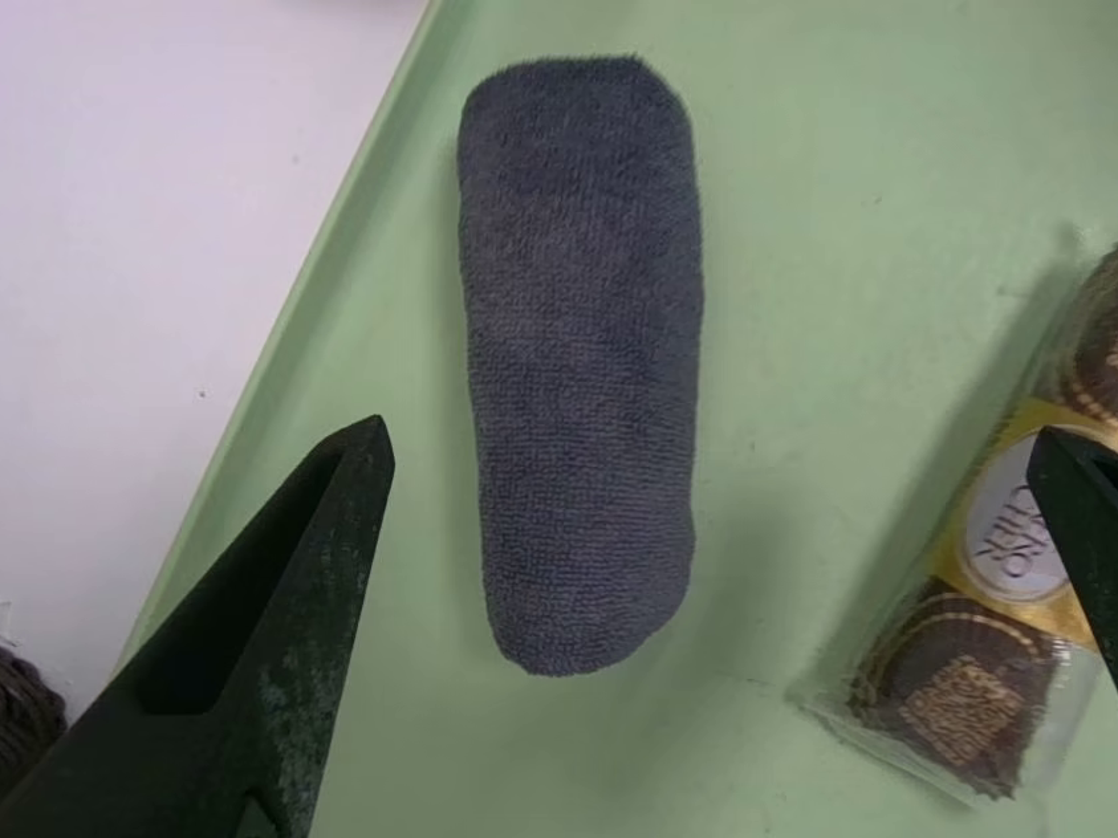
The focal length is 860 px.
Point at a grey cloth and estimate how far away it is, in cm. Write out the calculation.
Pixel: (580, 216)
Endpoints: (571, 59), (599, 667)
Span in pixels = sqrt((599 - 571)^2 + (667 - 59)^2) = 609 px
True span: about 12.2 cm
Distance from the camera = focal length * true span / span in pixels = 860 * 12.2 / 609 = 17.2 cm
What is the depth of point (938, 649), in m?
0.177
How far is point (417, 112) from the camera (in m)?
0.215
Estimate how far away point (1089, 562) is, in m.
0.107
